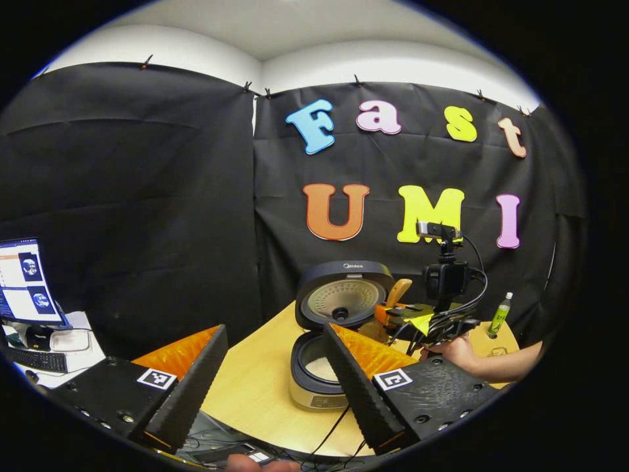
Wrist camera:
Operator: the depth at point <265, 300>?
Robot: 113.4 cm
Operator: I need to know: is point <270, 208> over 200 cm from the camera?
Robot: No
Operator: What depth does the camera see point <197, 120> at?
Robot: 70.9 cm
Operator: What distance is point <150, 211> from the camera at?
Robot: 62.6 cm
